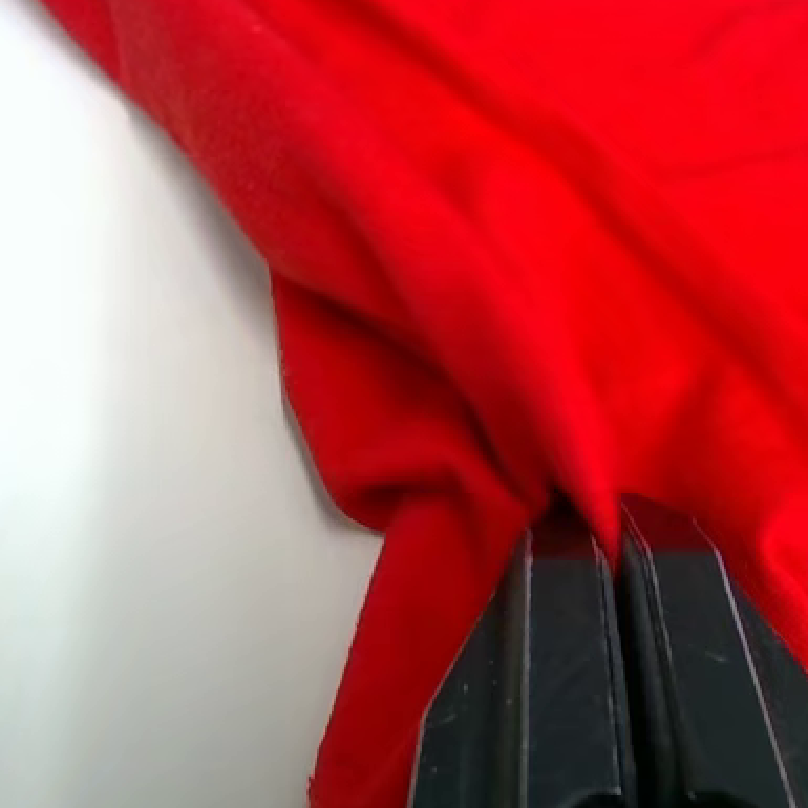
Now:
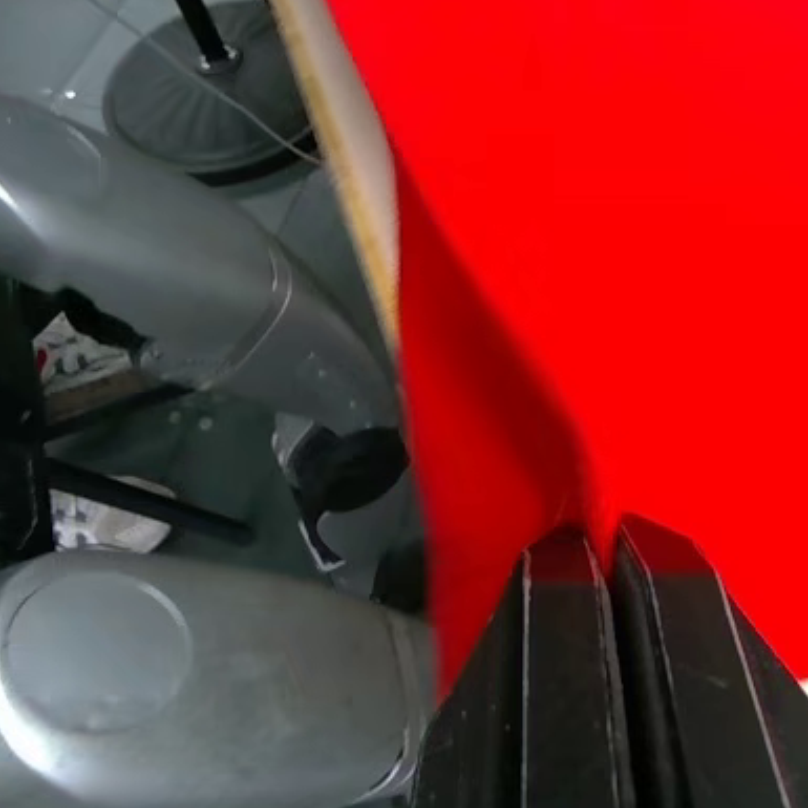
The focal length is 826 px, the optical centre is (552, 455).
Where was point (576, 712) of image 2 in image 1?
on the gripper
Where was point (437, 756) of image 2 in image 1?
on the gripper
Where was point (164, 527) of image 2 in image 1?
out of view
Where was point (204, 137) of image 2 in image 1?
out of view
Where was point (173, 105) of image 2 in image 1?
out of view
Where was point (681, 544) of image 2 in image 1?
on the gripper
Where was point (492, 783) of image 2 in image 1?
on the gripper
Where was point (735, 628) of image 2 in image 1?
on the gripper
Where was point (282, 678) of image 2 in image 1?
out of view
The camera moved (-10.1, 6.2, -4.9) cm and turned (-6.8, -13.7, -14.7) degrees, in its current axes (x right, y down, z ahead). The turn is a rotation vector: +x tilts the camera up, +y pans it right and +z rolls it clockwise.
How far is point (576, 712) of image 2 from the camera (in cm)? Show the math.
Same point in image 1: it moves with the camera, so can't triangulate
Depth by eye ≈ 6.2 cm
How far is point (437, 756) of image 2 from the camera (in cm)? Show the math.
Same point in image 1: it moves with the camera, so can't triangulate
Depth by eye ≈ 6.1 cm
